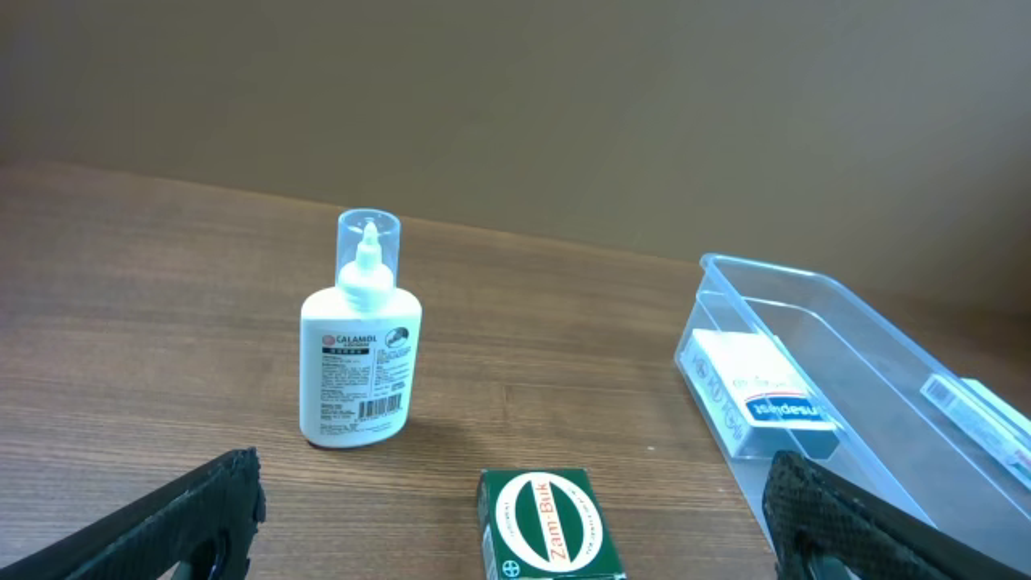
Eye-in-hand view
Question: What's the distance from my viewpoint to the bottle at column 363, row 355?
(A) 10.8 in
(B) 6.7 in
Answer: (A) 10.8 in

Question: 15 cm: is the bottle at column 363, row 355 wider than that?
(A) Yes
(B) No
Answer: (B) No

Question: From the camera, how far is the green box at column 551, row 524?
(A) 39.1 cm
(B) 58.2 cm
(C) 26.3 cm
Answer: (C) 26.3 cm

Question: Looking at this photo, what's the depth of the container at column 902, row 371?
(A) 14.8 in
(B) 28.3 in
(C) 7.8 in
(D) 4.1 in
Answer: (A) 14.8 in

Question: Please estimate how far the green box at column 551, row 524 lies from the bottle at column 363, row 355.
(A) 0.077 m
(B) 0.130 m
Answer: (B) 0.130 m

